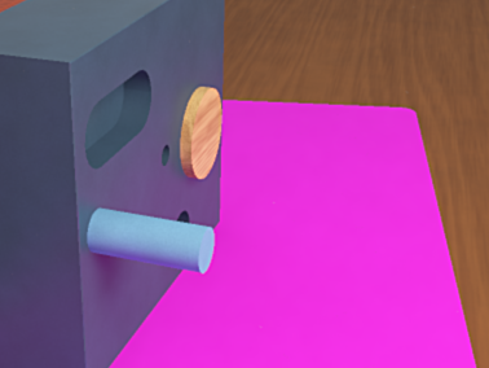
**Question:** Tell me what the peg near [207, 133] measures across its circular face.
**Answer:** Approximately 2.0in.

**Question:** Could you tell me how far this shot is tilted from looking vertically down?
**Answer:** Approximately 65 deg.

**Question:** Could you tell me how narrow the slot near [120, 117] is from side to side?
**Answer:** Approximately 1.2in.

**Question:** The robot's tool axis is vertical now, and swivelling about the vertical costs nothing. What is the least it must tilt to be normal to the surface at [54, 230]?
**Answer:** Approximately 90 deg.

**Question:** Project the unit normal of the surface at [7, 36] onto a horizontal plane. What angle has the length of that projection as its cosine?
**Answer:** Approximately 90 deg.

